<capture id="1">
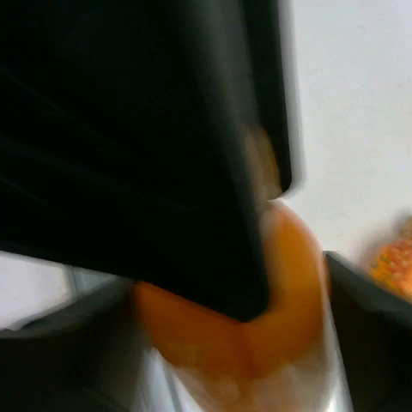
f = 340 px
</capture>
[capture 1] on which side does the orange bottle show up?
right
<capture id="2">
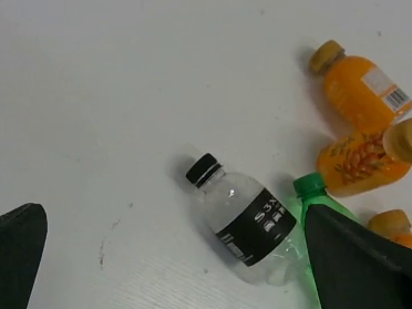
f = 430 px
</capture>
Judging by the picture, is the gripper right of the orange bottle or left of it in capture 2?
left
